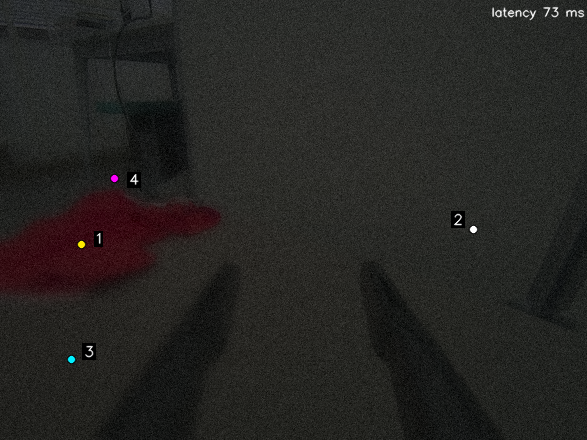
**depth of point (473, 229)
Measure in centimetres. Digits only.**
57.0

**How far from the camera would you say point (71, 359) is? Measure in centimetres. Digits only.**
22.8

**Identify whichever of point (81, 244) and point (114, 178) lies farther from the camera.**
point (114, 178)

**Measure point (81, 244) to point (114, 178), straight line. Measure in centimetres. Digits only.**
207.5

